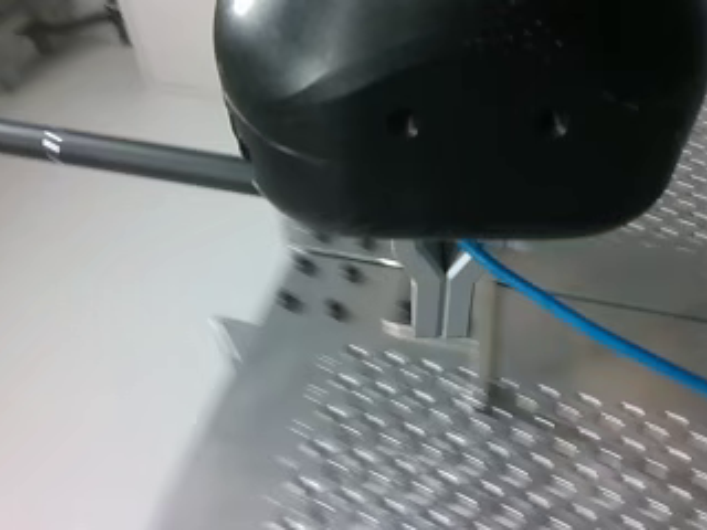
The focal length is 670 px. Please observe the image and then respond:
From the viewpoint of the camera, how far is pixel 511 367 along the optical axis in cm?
35.0

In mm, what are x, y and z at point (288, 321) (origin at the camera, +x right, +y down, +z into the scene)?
(-37, 32, 387)

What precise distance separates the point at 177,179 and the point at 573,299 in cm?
33.9

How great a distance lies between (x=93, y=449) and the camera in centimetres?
116.5

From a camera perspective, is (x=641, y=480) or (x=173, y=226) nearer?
(x=641, y=480)

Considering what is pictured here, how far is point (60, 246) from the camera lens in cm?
154.8

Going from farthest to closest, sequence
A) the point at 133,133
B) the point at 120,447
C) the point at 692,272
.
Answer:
the point at 133,133 > the point at 120,447 > the point at 692,272

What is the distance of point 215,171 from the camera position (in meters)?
0.548

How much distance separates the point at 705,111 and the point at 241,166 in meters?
0.363

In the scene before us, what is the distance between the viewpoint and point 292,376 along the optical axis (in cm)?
35.8

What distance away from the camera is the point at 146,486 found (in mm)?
1112

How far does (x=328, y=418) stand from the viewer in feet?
1.106

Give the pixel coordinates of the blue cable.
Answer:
[630, 356]

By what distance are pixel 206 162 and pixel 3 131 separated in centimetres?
18.9

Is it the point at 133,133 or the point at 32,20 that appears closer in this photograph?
the point at 133,133

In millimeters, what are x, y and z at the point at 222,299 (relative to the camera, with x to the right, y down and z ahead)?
(-269, 71, 1393)

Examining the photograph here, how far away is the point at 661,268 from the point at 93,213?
4.812 feet

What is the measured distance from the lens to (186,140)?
1797 mm
